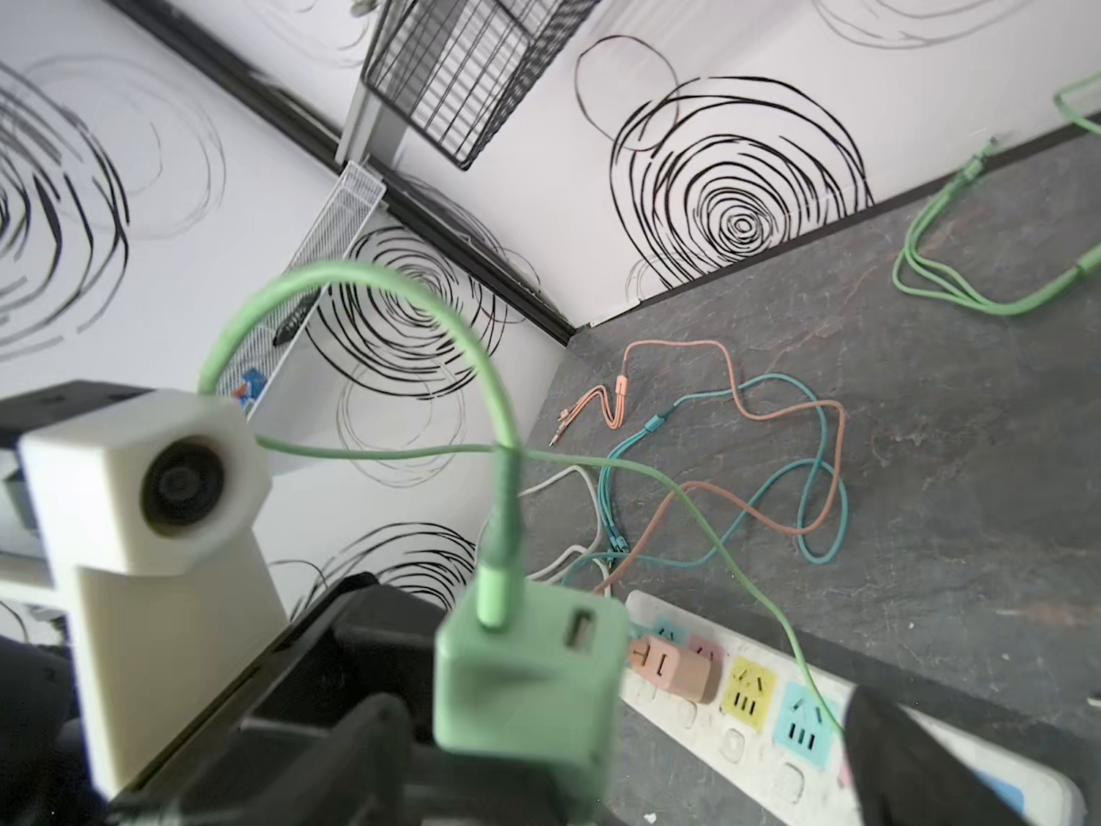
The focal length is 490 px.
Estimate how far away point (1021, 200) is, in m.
0.364
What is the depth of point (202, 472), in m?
0.113
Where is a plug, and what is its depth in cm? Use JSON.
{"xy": [667, 666], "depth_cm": 31.7}
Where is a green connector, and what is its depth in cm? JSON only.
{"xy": [526, 678], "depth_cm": 10.0}
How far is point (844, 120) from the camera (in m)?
0.455
